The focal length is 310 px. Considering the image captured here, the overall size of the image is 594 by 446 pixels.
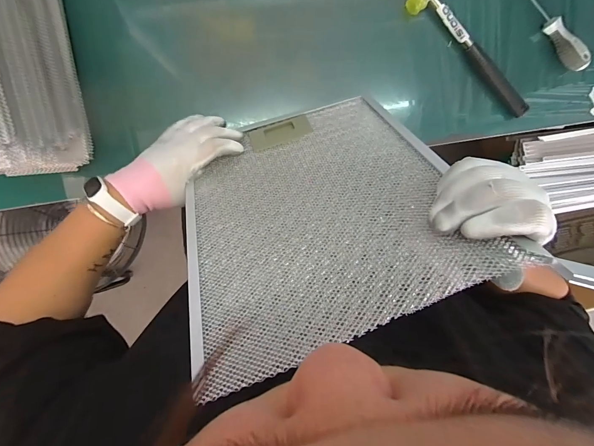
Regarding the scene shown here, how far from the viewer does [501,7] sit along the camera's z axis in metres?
0.657

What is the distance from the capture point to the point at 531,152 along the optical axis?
2.125 feet

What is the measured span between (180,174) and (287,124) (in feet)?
0.543

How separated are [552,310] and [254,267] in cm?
31.0

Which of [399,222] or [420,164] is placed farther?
[420,164]

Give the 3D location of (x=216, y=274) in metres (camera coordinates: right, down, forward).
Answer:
(-0.080, 0.051, 0.306)

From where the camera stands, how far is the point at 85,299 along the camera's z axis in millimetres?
367

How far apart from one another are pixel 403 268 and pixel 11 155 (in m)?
0.398

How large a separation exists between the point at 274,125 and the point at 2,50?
0.983 feet

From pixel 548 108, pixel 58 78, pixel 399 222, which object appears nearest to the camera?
pixel 399 222

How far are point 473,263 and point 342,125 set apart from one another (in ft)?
0.856

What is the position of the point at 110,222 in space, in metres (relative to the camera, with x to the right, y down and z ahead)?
(-0.217, -0.001, 0.358)

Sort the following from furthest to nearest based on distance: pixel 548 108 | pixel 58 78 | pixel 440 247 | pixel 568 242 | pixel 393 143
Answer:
pixel 568 242 > pixel 548 108 > pixel 58 78 > pixel 393 143 > pixel 440 247

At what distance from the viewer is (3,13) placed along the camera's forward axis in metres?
0.319

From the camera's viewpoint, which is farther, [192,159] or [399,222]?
[192,159]

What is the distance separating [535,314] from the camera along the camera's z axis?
30.0cm

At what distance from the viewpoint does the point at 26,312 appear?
323 mm

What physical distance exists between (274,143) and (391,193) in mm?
192

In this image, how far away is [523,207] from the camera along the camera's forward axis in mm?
207

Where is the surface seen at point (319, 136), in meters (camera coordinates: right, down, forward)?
(0.030, -0.116, 0.409)

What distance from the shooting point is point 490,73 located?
0.451 metres

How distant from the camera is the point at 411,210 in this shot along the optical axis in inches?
11.14

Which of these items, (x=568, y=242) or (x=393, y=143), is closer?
(x=393, y=143)
